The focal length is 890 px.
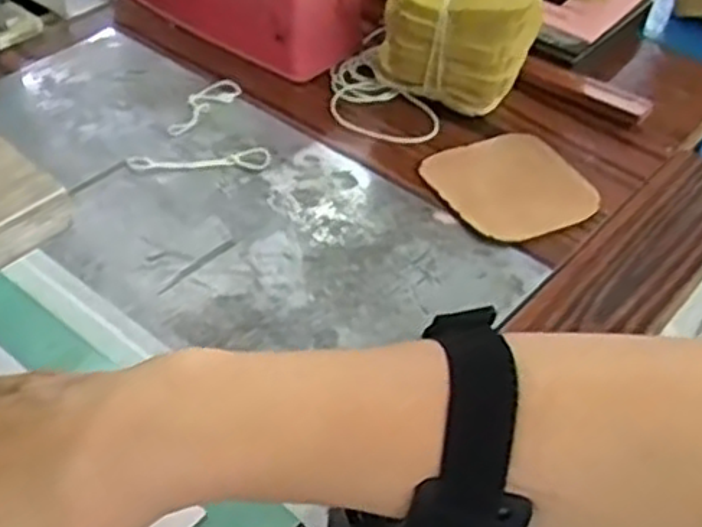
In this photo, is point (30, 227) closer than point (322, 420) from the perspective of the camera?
No

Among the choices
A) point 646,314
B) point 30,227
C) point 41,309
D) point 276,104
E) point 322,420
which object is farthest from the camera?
point 276,104

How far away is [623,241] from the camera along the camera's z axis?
1.595 ft

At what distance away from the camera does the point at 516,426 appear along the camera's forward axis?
27.2cm

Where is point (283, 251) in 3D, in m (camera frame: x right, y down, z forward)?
(-0.036, -0.006, 0.461)

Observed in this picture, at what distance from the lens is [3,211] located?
0.306m

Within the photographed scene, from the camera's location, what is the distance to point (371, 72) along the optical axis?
0.575 meters

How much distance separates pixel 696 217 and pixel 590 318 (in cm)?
10.9

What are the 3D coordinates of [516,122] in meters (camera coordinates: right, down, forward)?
(0.102, -0.088, 0.568)

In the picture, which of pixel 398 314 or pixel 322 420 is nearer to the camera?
pixel 322 420

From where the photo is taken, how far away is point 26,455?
0.270 metres

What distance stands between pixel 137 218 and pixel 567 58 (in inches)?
11.75

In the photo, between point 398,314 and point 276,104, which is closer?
point 398,314

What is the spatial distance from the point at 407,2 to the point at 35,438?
13.04 inches

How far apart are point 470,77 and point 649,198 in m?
0.123

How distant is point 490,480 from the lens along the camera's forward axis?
270 mm

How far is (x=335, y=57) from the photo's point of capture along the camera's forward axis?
0.589m

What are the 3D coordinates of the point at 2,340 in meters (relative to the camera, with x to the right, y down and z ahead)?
(-0.162, 0.035, 0.400)

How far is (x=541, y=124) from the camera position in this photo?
566 mm

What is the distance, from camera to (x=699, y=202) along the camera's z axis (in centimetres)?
52.7

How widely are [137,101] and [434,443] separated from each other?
355 mm

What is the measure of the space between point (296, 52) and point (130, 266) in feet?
0.646

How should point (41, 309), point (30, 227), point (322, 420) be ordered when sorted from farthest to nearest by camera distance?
point (41, 309) → point (30, 227) → point (322, 420)
